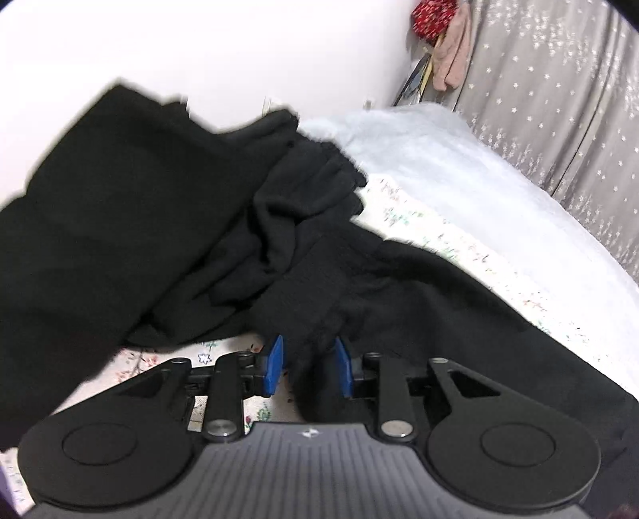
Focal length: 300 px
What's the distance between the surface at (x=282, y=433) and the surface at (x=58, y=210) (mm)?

229

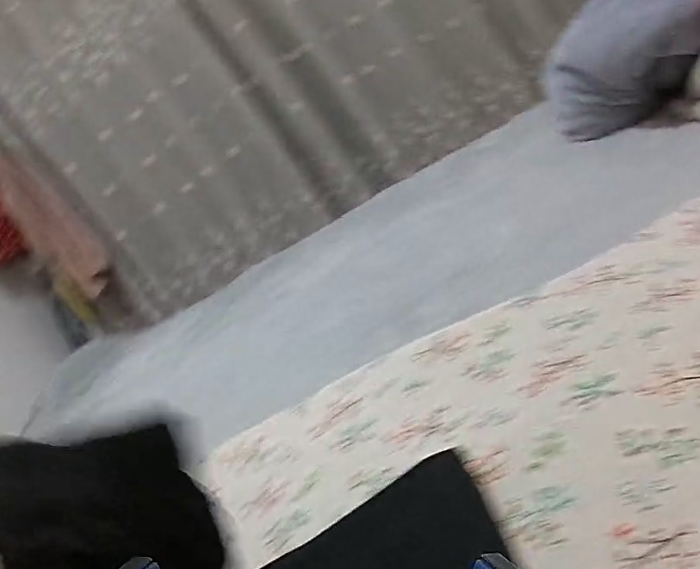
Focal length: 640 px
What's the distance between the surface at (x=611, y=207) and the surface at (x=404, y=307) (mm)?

250

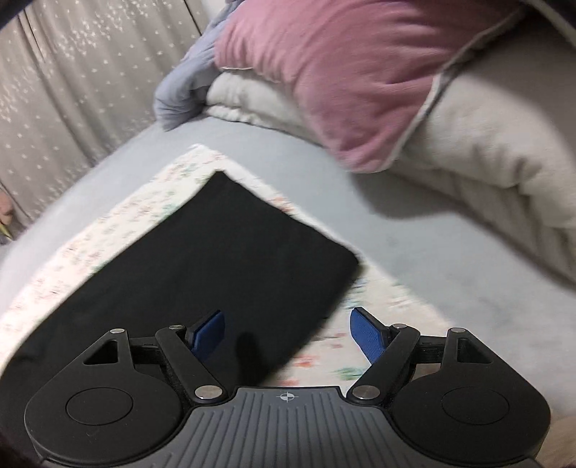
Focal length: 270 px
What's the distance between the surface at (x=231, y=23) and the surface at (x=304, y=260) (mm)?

355

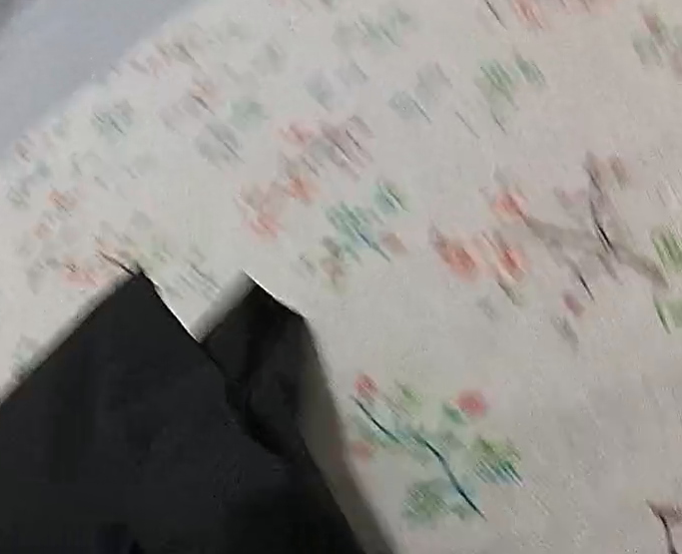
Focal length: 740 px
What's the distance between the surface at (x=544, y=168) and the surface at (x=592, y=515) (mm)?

102

